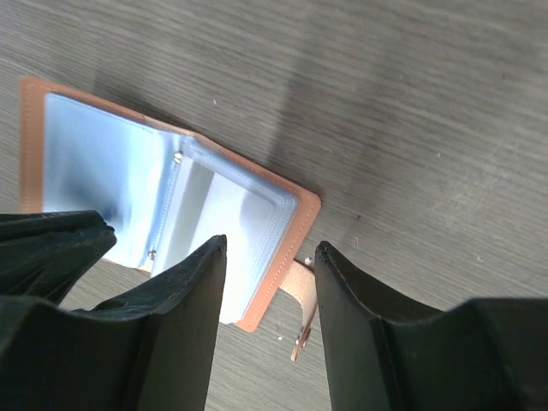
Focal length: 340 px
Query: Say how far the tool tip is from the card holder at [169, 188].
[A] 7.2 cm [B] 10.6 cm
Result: A
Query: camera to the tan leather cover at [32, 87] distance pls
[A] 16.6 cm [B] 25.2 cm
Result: A
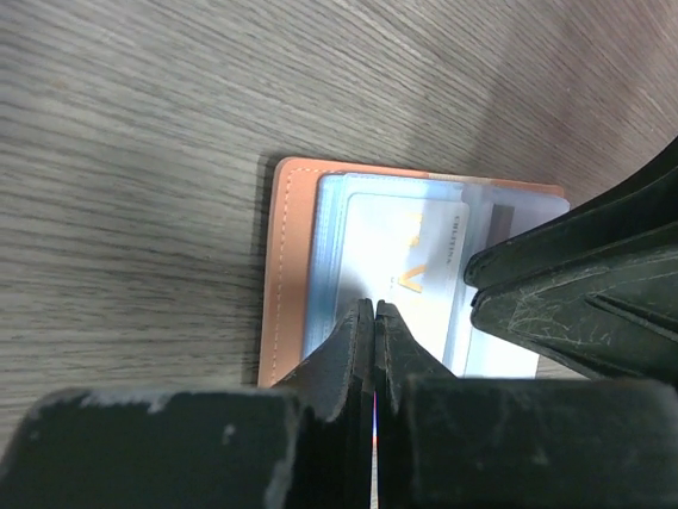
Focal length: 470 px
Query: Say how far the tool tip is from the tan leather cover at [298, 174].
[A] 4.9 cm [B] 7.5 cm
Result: A
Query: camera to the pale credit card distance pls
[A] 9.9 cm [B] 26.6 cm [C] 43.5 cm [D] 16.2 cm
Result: D
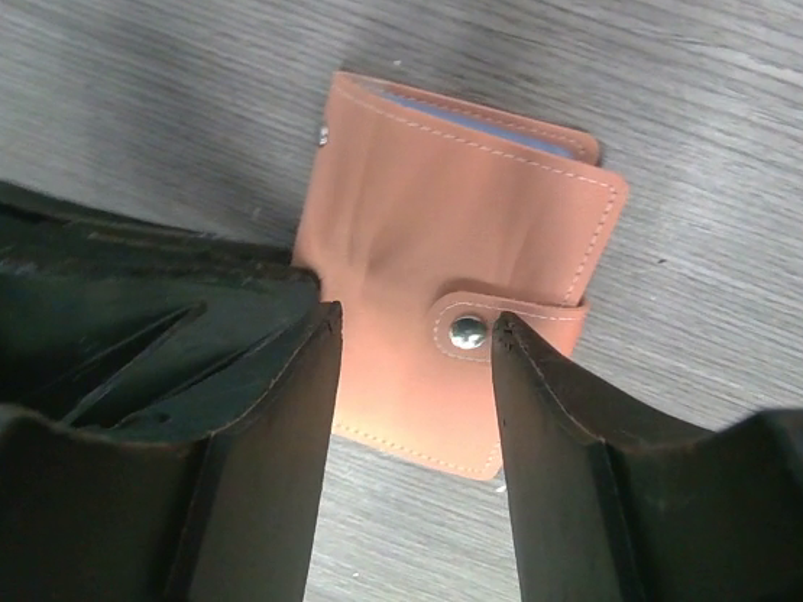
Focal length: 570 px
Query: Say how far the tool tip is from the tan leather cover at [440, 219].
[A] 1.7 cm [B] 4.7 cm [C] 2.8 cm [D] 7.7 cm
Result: C
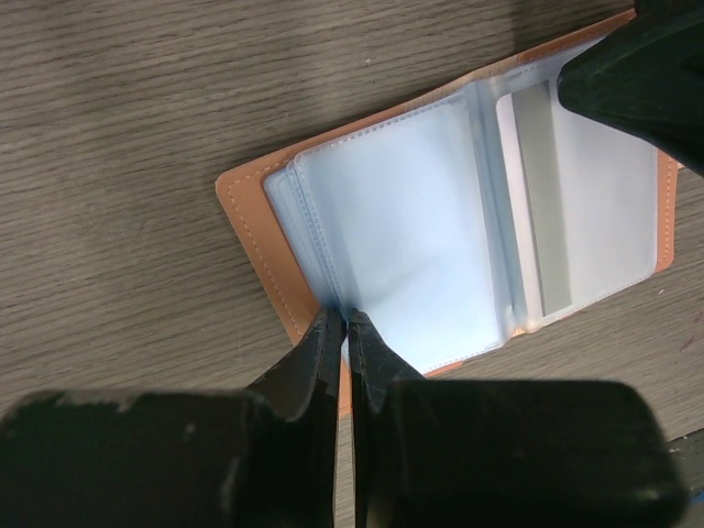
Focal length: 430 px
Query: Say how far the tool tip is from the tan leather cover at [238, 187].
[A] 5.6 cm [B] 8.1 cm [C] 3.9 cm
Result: A
